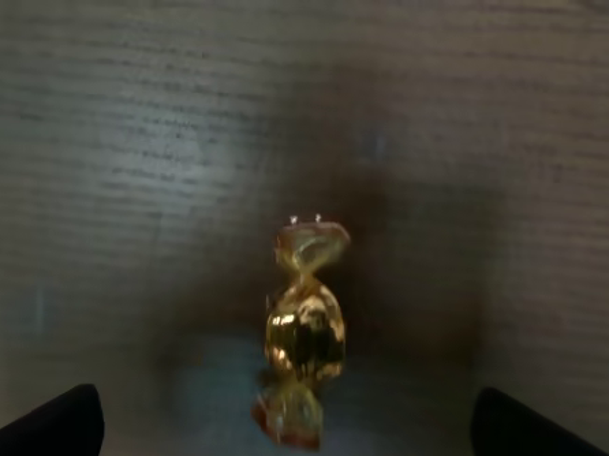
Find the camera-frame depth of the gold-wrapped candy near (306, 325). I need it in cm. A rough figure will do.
About 11 centimeters from the camera.
